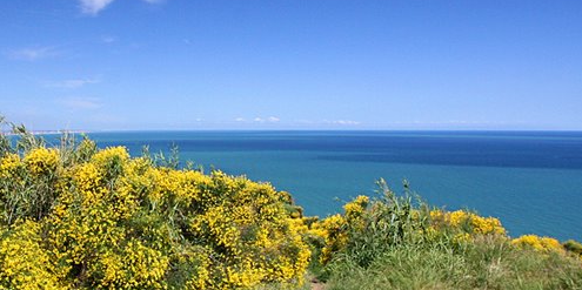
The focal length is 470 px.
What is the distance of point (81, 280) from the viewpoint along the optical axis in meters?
9.61

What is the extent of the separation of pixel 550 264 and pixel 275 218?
6.37 meters

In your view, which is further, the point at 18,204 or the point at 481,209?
the point at 481,209

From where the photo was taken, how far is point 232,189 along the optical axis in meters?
12.9

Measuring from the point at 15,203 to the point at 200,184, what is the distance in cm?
472

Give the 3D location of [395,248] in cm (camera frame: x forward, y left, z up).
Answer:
(1358, -256, -276)

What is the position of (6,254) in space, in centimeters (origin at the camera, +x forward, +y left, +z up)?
(779, 526, -204)

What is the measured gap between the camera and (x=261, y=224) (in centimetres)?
1314

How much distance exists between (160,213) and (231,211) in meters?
2.02

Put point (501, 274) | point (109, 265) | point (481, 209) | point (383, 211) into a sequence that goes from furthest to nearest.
point (481, 209) > point (383, 211) > point (501, 274) > point (109, 265)

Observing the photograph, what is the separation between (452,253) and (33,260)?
33.2 feet

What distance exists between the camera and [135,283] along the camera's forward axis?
32.1 feet

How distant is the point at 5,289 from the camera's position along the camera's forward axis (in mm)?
7258

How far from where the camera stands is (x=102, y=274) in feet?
31.0

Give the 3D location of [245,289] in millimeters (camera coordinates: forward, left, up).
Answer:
(11754, 1252, -3584)

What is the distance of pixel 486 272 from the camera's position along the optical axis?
12066mm

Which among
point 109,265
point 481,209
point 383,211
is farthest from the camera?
point 481,209

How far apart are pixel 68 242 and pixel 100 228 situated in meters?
0.83

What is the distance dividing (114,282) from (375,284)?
6.01 m

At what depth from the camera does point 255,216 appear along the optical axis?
43.6ft

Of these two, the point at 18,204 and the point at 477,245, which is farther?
the point at 477,245

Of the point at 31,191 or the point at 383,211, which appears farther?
the point at 383,211

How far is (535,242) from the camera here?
17535 millimetres
